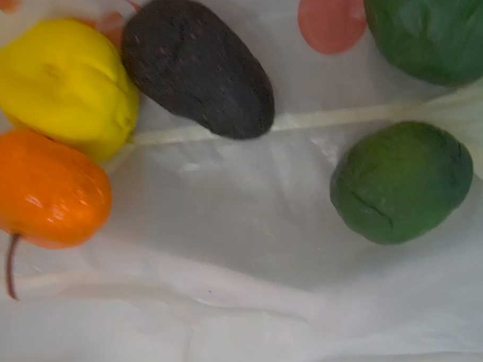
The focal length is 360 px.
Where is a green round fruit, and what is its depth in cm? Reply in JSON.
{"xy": [403, 176], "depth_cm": 18.7}
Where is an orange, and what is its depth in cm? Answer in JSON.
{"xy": [37, 189], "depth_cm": 16.6}
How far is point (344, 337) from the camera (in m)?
0.248
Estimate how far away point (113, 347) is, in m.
0.257
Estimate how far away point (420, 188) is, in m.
0.187
